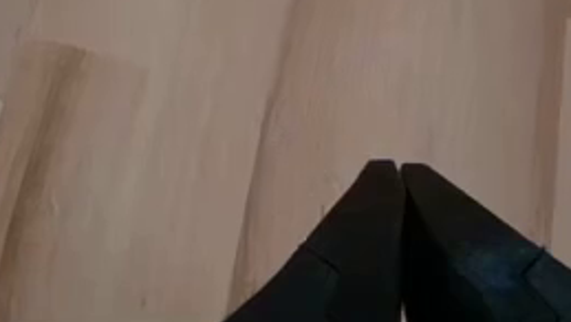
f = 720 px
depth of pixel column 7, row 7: 26 cm
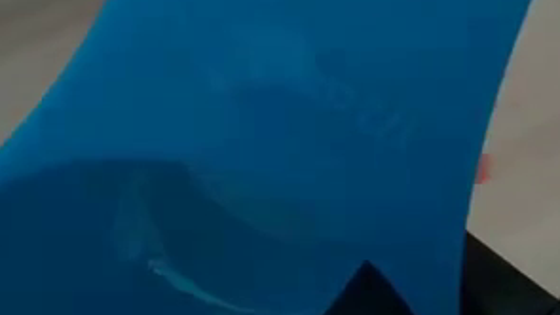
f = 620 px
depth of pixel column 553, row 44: 23 cm
